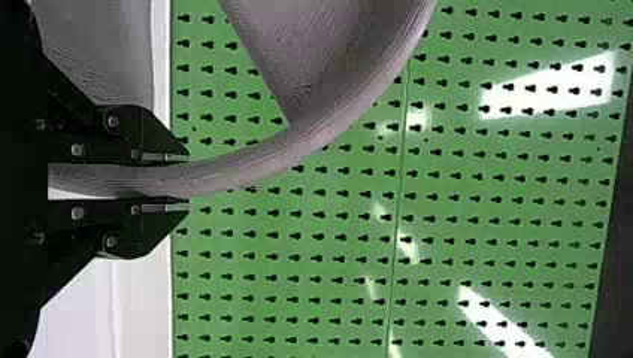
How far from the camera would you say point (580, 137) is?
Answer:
Roughly 66.6 centimeters from the viewpoint.
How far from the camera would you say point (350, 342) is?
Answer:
Roughly 72.3 centimeters from the viewpoint.
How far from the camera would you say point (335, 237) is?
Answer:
Roughly 71.1 centimeters from the viewpoint.
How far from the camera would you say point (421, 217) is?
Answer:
Roughly 69.9 centimeters from the viewpoint.
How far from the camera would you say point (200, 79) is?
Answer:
Roughly 61.1 centimeters from the viewpoint.
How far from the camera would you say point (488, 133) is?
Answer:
Roughly 67.0 centimeters from the viewpoint.
